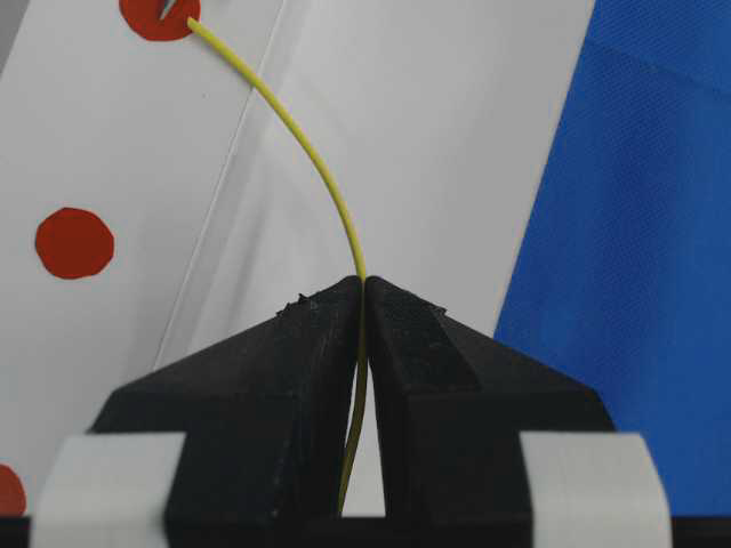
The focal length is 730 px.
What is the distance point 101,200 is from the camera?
0.163m

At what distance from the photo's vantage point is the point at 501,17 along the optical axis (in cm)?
20.5

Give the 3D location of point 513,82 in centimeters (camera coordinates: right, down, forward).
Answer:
(4.6, -5.3, 20.6)

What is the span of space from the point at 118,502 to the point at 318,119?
14.3 cm

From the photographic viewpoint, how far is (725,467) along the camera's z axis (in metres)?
0.223

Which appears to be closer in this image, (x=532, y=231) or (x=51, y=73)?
(x=51, y=73)

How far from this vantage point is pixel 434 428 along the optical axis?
0.237 ft

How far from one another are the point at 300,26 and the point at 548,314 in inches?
4.24

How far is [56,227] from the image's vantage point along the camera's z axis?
0.161 meters

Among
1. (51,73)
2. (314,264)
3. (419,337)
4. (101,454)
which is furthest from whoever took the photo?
(314,264)

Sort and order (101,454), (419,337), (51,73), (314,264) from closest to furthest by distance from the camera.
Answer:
(101,454) < (419,337) < (51,73) < (314,264)

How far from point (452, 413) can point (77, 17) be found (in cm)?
13.3

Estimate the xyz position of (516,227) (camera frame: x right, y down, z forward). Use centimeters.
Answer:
(4.7, -1.2, 20.6)

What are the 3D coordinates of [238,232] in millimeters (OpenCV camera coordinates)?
(-29, -10, 187)

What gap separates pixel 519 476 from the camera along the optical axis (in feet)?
0.216

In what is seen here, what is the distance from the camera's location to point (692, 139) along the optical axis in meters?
0.223

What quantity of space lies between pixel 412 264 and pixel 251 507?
14.1 centimetres

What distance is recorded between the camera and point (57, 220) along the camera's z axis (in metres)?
0.161

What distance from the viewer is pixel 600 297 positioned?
21.7 cm

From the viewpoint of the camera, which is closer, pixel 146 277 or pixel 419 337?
pixel 419 337

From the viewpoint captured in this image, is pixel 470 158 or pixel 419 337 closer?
pixel 419 337

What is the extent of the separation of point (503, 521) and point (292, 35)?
0.155 meters

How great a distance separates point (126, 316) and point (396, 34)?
10.4 cm
